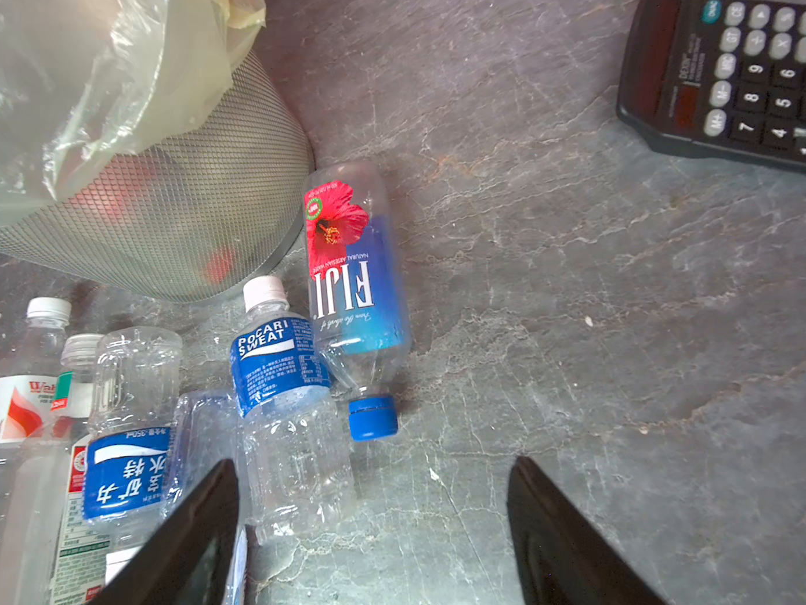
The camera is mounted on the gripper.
Question: To get the tool pointing straight at the calculator at (751,80), which way do I go and by how much in cm?
Answer: right: 25.0; up: 7.3

Question: Question for the scene: gripper goes 37 cm ahead in its facing direction — is the calculator at (751,80) still beyond it?
Answer: No

